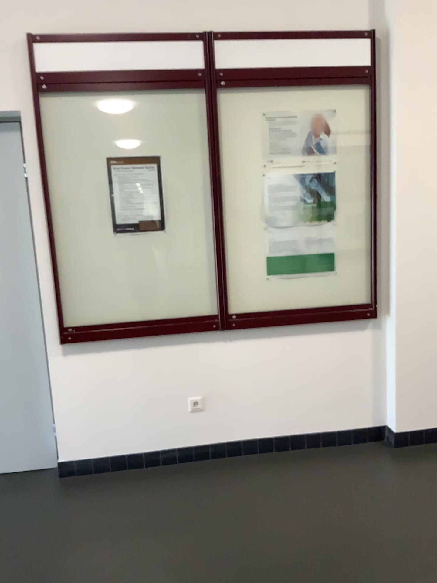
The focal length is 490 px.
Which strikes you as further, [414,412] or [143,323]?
[414,412]

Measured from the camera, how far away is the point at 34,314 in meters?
2.80

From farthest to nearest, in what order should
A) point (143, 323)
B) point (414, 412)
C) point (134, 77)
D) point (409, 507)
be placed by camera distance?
point (414, 412) → point (143, 323) → point (134, 77) → point (409, 507)

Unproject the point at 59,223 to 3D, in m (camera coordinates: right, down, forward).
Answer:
(-0.86, -0.36, 2.63)

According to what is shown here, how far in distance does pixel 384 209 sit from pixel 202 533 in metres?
1.97

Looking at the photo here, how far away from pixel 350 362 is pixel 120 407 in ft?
4.59

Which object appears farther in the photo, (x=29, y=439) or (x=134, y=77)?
(x=29, y=439)

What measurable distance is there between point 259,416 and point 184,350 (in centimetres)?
62

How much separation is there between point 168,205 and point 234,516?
164 centimetres

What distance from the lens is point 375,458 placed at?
9.35ft

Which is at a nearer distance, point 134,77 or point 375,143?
point 134,77

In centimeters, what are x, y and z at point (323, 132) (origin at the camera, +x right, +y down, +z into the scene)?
(58, -88, 273)

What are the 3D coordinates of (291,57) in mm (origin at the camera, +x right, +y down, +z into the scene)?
(388, -1255, 2643)

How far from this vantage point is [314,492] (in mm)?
2543

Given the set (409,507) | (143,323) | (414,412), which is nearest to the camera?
(409,507)

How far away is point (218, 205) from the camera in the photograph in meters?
2.72

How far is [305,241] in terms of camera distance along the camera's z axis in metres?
2.81

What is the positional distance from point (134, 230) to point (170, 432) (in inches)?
47.5

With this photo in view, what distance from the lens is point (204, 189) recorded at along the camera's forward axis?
107 inches

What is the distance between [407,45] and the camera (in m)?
2.66

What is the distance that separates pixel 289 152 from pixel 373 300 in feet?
3.29

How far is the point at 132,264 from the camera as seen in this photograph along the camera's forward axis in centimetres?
272

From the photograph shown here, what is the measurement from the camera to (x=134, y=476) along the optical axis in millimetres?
2781
